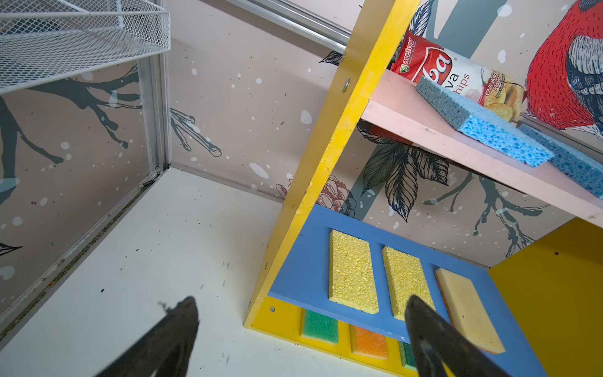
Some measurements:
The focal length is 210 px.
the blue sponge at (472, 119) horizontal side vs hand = Right.
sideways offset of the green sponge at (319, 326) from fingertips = 4cm to the right.
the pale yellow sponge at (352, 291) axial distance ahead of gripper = 16cm.
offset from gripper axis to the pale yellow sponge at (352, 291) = 8cm to the right, 20cm down.
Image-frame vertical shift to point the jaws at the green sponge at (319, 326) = Down.
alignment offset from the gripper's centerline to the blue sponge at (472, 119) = 13cm to the right, 6cm up.
